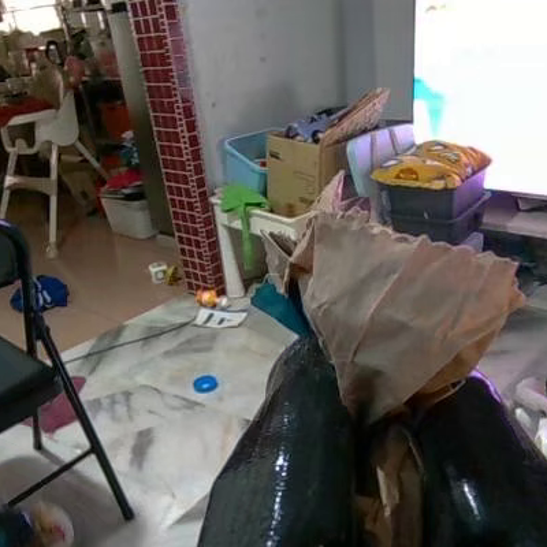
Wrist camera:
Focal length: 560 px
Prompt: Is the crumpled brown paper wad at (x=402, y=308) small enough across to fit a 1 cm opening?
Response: No

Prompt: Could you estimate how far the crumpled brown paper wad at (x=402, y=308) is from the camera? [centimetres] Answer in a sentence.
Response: The crumpled brown paper wad at (x=402, y=308) lies at roughly 6.8 cm from the camera.

